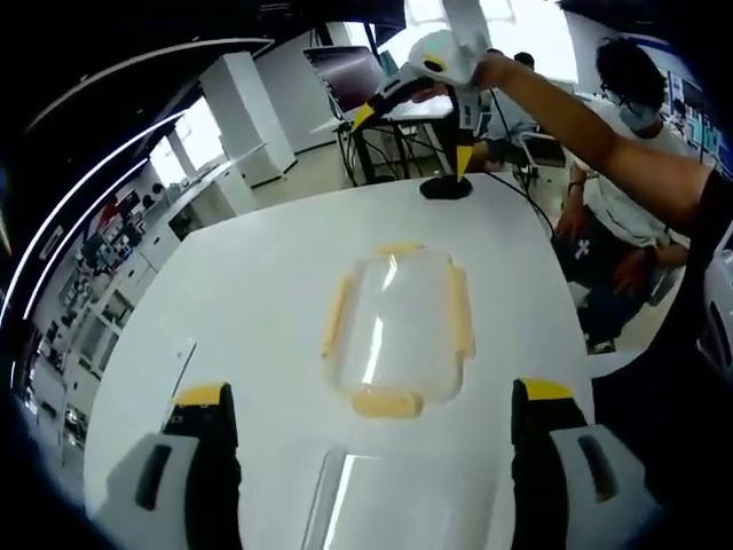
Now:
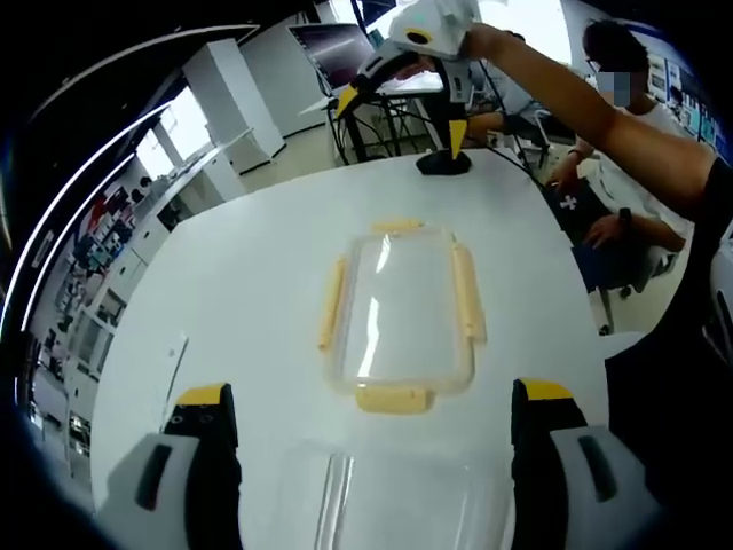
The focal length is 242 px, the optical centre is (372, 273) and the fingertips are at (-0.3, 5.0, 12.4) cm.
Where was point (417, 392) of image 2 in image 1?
[408, 399]
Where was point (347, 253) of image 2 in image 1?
[352, 272]
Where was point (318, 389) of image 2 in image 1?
[318, 393]
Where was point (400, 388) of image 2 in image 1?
[392, 394]
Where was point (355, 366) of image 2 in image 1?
[355, 373]
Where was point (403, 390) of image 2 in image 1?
[395, 396]
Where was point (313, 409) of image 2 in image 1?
[312, 412]
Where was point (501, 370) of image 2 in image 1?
[489, 382]
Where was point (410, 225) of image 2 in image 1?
[411, 246]
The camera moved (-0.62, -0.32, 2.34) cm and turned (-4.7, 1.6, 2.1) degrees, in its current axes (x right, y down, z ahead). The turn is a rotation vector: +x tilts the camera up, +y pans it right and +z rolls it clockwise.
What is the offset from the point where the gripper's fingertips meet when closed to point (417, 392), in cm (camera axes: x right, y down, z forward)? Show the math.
Match in image 1: (408, 399)
Lens distortion: too large to triangulate
Depth by eye ≈ 18.1 cm
Right of the camera ≈ 3.7 cm
Down from the camera ≈ 9.8 cm
From the fingertips = (right, down, depth) - fingertips = (3.7, 9.8, 18.1) - (-0.3, 5.0, 12.4) = (4.0, 4.8, 5.7) cm
Between the fingers? no
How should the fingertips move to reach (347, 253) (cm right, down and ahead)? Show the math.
Match in image 1: (352, 272)
Lens distortion: small
Corrected for the turn = (352, 272) rotated by (4.7, -1.6, -2.1) degrees = (345, 253)
Parallax in x = 345 - 347 = -2 px, too small to triangulate
Depth by eye ≈ 32.0 cm
Right of the camera = (x - centre x) × depth / focal length = (347 - 372) × 32.0 / 242 = -3.3 cm
Down from the camera = (y - centre y) × depth / focal length = (253 - 273) × 32.0 / 242 = -2.6 cm
From the fingertips = (right, down, depth) - fingertips = (-3.3, -2.6, 32.0) - (-0.3, 5.0, 12.4) = (-3.0, -7.6, 19.6) cm
Between the fingers? no
